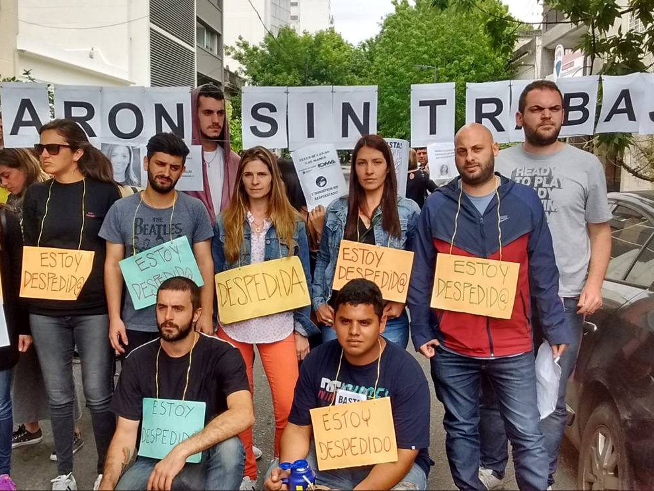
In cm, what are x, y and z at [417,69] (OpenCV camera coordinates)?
(451, -881, 3461)

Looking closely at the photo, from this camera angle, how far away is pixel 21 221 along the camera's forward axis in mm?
3855

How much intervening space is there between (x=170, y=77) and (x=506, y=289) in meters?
32.6

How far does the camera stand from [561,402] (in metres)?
3.65

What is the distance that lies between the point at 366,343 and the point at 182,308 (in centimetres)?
84

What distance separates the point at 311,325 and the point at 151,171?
1195 millimetres

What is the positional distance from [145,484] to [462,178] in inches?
81.3

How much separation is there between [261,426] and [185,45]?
3429 centimetres

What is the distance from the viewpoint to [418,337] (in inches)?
134

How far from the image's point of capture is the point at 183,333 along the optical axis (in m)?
3.11

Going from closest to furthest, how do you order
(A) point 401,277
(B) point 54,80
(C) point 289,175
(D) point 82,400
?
1. (A) point 401,277
2. (C) point 289,175
3. (D) point 82,400
4. (B) point 54,80

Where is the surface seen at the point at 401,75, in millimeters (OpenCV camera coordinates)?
(3684, -8436, 34241)

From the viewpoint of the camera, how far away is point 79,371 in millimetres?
6119

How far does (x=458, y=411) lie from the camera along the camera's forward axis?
3.43 m

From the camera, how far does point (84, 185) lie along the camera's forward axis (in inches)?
142

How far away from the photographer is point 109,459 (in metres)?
3.05

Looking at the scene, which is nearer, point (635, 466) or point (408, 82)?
point (635, 466)

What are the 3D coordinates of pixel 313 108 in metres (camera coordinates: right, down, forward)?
(-0.08, -0.84, 4.23)

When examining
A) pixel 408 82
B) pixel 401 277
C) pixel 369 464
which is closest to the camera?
pixel 369 464

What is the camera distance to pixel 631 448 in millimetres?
3235

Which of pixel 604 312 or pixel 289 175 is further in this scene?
pixel 289 175

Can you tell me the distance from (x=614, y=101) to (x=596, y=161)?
90 centimetres

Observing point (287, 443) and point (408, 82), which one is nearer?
point (287, 443)
